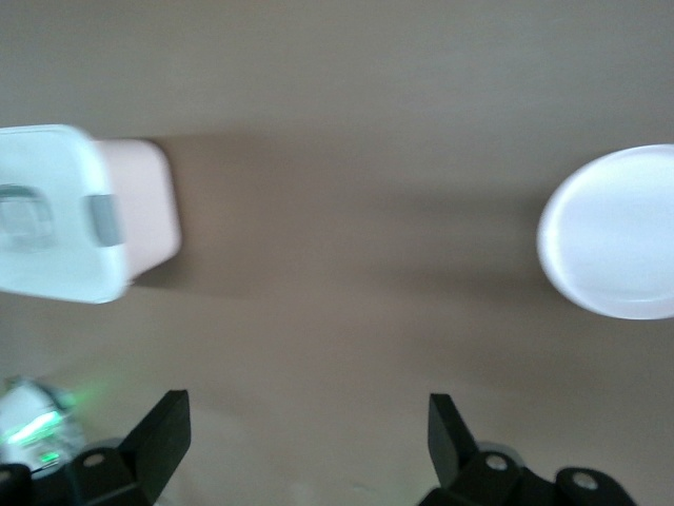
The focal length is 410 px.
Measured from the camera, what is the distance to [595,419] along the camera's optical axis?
1.645ft

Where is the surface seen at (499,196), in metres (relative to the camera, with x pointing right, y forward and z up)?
(0.186, 0.473, 0.068)

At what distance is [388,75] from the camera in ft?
1.578

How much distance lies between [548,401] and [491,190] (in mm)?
281

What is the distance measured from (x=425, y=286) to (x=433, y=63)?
26.9 cm

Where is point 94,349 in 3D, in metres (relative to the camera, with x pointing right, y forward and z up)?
(-0.516, 0.849, -0.199)

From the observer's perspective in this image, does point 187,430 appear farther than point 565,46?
No

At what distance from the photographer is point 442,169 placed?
1.601ft

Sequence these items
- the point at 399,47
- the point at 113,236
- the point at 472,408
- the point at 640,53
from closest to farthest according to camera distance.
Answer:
1. the point at 640,53
2. the point at 399,47
3. the point at 113,236
4. the point at 472,408

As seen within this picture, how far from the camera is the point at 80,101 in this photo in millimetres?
669

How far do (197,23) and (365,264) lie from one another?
40.2 centimetres

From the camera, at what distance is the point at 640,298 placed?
17.37 inches

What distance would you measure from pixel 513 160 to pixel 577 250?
123 millimetres

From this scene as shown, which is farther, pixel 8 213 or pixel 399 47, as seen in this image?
pixel 8 213

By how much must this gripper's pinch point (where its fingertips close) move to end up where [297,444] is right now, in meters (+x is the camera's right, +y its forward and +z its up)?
(-0.062, 0.540, -0.269)

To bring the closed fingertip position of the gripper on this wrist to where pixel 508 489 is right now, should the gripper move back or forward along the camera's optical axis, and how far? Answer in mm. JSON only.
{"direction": "back", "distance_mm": 68}

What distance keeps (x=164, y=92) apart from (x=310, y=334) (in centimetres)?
42.4

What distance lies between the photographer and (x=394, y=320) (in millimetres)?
568

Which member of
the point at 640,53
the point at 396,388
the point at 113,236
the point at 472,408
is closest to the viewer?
the point at 640,53

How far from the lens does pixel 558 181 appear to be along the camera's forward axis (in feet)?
1.463

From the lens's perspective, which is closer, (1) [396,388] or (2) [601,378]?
(2) [601,378]

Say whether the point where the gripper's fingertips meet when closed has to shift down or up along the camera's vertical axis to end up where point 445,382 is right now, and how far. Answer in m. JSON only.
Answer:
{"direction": "down", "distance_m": 0.117}

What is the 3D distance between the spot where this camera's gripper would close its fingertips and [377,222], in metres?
0.392

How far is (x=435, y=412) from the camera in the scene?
14.4 cm

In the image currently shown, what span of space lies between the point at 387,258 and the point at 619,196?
270 mm

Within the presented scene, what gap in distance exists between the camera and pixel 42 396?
927 mm

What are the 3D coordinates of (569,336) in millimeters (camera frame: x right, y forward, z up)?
(276, 487, -99)
